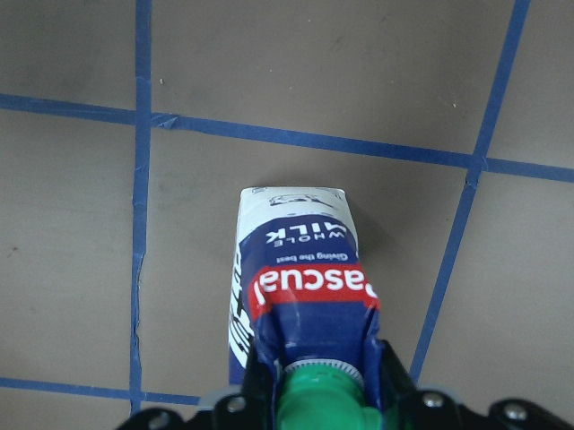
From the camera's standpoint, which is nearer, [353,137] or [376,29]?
[376,29]

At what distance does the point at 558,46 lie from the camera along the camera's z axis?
0.275 meters

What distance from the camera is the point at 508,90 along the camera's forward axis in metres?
0.284

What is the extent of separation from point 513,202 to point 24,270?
0.374 meters

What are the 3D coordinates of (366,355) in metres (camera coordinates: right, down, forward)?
(0.026, 0.048, 0.142)

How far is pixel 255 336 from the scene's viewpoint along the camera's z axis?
0.469 feet

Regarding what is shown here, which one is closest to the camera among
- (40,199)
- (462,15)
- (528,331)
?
(462,15)

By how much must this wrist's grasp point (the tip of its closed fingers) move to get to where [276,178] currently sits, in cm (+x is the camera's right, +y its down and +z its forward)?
(-2.1, -8.4, 14.0)

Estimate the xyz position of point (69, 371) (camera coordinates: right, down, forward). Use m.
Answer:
(-0.185, 0.132, 0.351)

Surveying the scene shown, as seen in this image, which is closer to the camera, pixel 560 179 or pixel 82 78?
pixel 82 78

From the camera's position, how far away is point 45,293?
1.069 ft

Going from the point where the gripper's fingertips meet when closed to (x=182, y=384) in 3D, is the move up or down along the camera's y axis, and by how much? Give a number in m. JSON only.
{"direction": "down", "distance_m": 0.089}

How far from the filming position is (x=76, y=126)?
0.933ft

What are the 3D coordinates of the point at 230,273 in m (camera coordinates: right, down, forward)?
(-0.046, 0.046, 0.325)

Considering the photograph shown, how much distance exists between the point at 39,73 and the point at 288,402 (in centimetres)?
26.4

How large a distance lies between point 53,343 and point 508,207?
376 mm

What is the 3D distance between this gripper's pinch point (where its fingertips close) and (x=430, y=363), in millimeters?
238

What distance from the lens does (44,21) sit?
0.262 meters

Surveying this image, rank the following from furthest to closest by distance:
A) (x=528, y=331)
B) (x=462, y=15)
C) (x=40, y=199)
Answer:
(x=528, y=331) > (x=40, y=199) > (x=462, y=15)

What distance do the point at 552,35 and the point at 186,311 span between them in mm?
328

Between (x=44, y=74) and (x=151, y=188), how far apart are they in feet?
0.326

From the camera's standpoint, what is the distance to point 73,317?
1.096 ft

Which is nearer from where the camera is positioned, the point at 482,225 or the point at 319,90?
the point at 319,90

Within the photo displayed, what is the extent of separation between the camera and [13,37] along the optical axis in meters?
0.265

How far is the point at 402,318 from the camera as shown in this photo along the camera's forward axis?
343mm

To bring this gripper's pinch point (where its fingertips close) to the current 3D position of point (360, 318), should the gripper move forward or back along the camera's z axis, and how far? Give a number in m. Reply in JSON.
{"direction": "back", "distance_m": 0.018}

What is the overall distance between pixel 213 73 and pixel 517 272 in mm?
276
